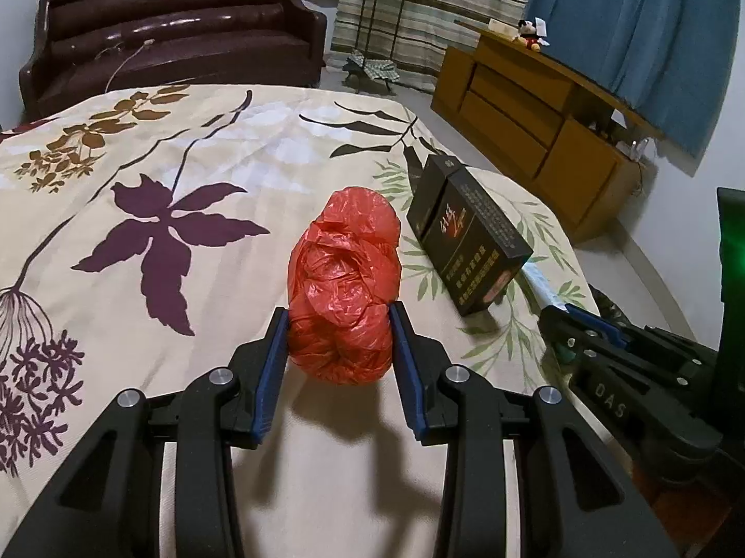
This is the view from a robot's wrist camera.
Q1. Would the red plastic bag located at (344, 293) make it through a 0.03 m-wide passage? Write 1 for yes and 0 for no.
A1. 0

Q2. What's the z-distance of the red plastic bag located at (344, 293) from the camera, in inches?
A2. 4.2 in

